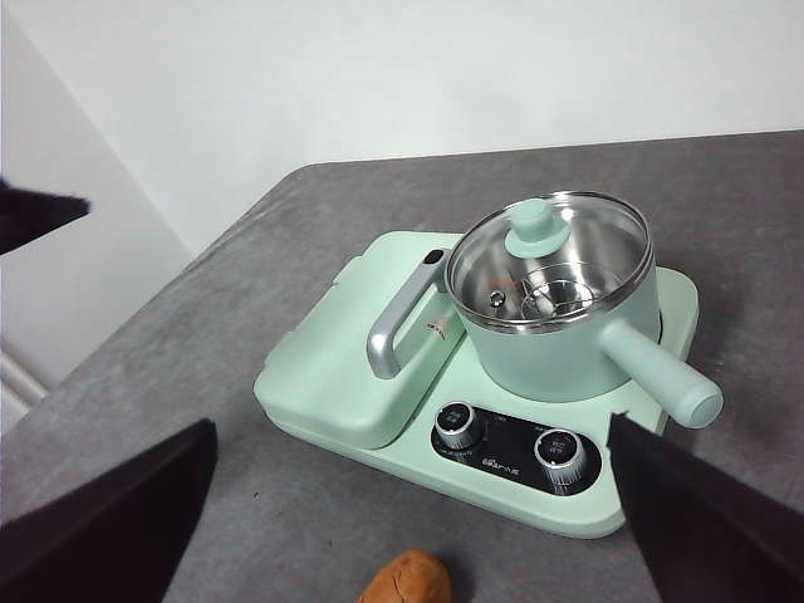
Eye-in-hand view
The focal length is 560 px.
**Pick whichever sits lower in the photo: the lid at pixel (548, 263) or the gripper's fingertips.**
In the photo, the gripper's fingertips appear lower than the lid at pixel (548, 263).

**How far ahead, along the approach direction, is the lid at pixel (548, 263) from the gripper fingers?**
The fingertips would draw level with the lid at pixel (548, 263) after a forward move of 304 millimeters.

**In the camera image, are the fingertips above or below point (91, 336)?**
In the camera image, the fingertips are below point (91, 336).

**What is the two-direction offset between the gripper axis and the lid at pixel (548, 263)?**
The sideways and vertical offset from the gripper's axis to the lid at pixel (548, 263) is 103 millimeters right and 57 millimeters down.

